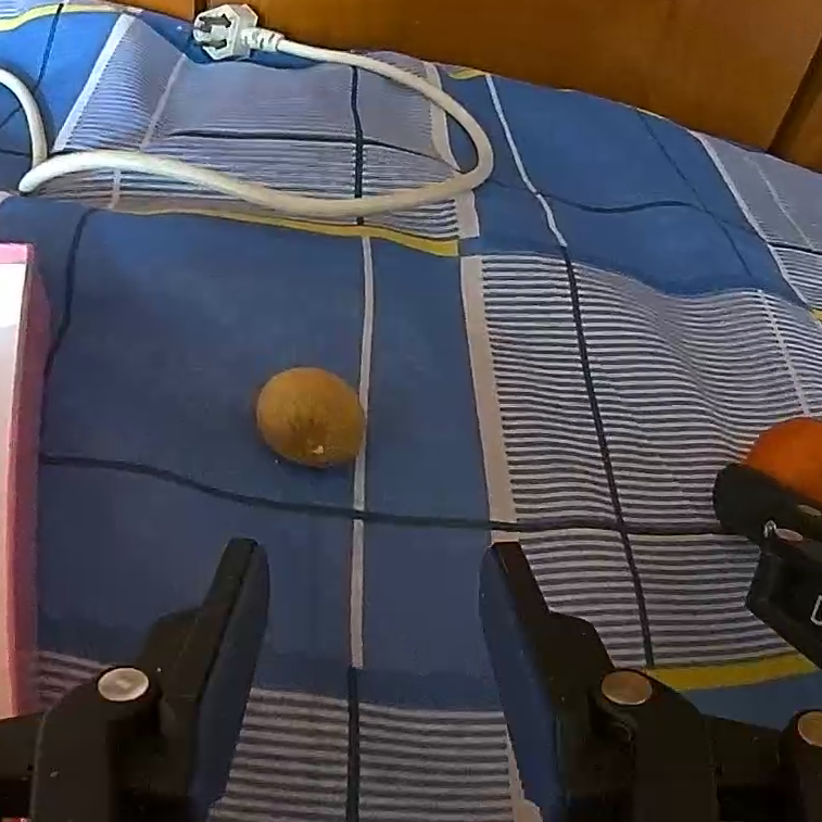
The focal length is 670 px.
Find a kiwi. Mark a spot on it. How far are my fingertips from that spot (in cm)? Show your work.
Where the fingertips would meet: at (369, 556), depth: about 13.1 cm
Kiwi: at (310, 416), depth: about 17.1 cm
Forward = object depth - fingertip depth = 17.1 - 13.1 = 4.0 cm
Right of the fingertips: about -1.5 cm
Down from the fingertips: about -2.6 cm
Straight-line distance = sqrt(forward^2 + right^2 + down^2) = sqrt(4.0^2 + (-1.5)^2 + (-2.6)^2) = 5.0 cm
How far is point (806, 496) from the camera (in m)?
0.156
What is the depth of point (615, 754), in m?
0.067
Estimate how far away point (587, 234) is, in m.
0.259
